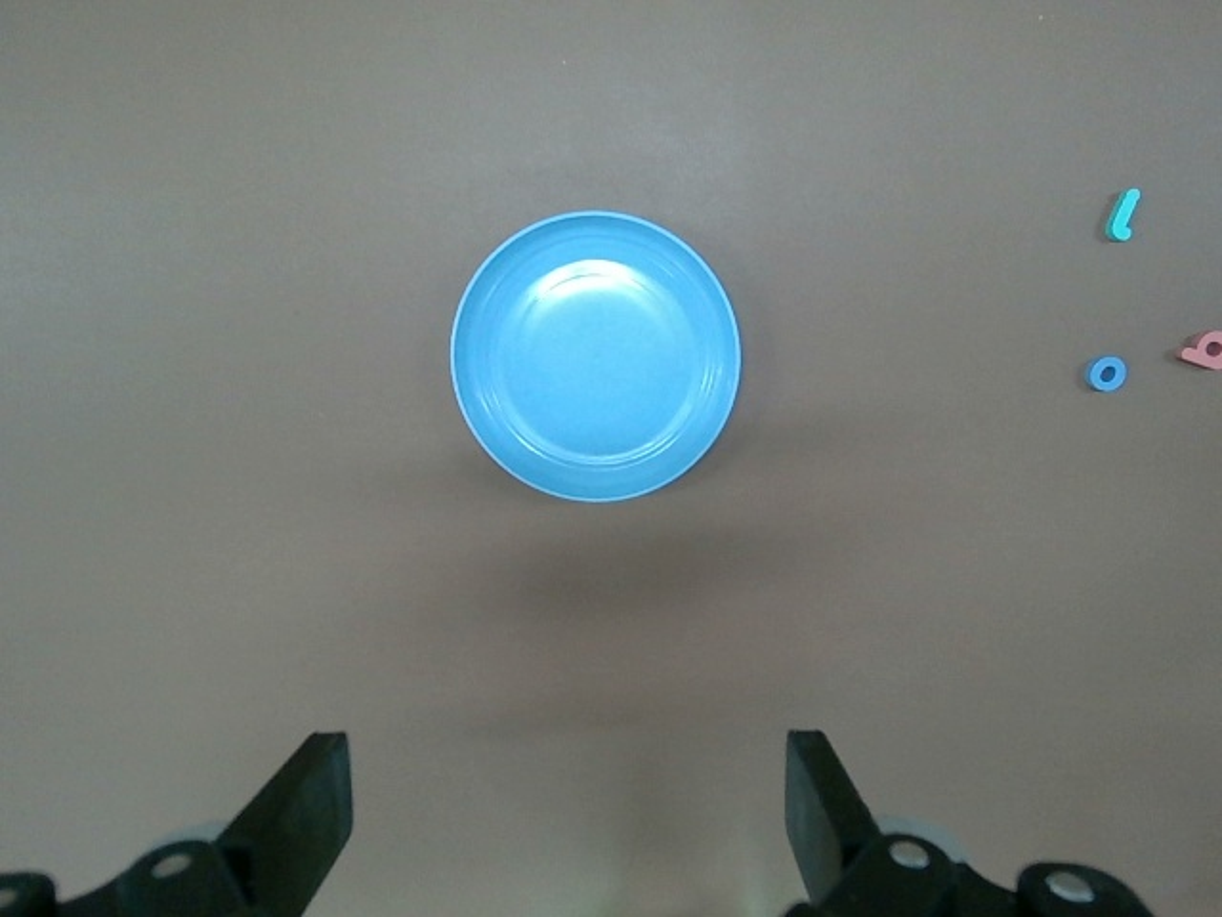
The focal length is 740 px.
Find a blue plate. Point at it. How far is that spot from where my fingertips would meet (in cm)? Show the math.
Where the fingertips would meet: pixel (570, 746), depth ≈ 16.4 cm
Blue plate: pixel (596, 358), depth ≈ 52.0 cm
Ahead = object depth − fingertip depth = 52.0 − 16.4 = 35.6 cm
Right of the fingertips ≈ -0.4 cm
Down from the fingertips ≈ -13.8 cm
Total distance = √(ahead² + right² + down²) = √(35.6² + (-0.4)² + (-13.8)²) = 38.2 cm
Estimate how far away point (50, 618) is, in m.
0.576
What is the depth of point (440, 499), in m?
0.550
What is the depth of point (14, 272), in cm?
51.6
